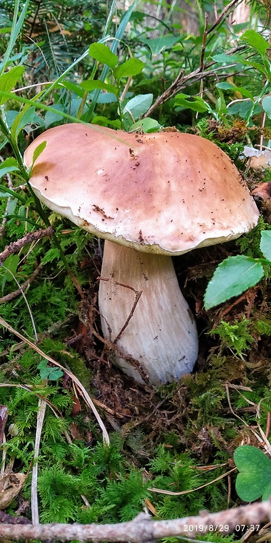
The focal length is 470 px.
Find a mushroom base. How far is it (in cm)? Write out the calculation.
Position in the image: (148, 317)
Opposite edges: (118, 244), (171, 380)
Span in pixels = √((171 − 118)² + (380 − 244)²) = 146 px
Real span ≈ 8.9 cm
Depth = focal length × real span / span in pixels = 470 × 8.9 / 146 = 28.7 cm
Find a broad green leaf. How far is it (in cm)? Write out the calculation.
Position in the image: (232, 279)
Opposite edges: (204, 301), (256, 261)
Span in pixels = √((256 − 204)² + (301 − 261)²) = 66 px
Real span ≈ 2.6 cm
Depth = focal length × real span / span in pixels = 470 × 2.6 / 66 = 18.5 cm
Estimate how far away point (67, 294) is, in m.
0.31
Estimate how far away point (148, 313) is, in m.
0.28
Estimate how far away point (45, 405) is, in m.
0.26
